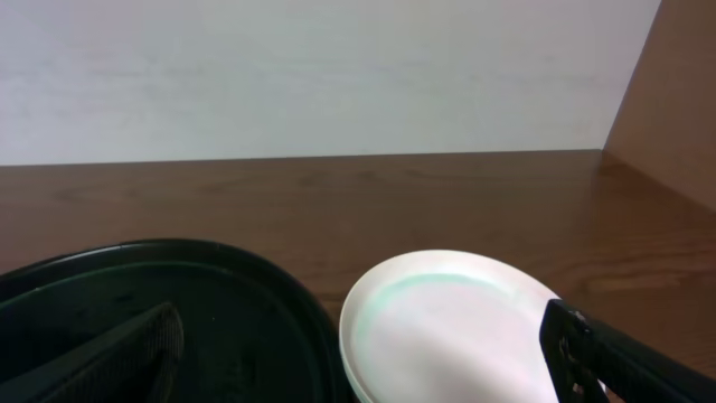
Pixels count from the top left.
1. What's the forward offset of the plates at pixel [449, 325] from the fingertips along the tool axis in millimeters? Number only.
167
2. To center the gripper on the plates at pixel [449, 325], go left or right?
right
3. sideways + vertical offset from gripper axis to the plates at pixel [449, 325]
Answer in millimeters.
right by 80 / down by 155
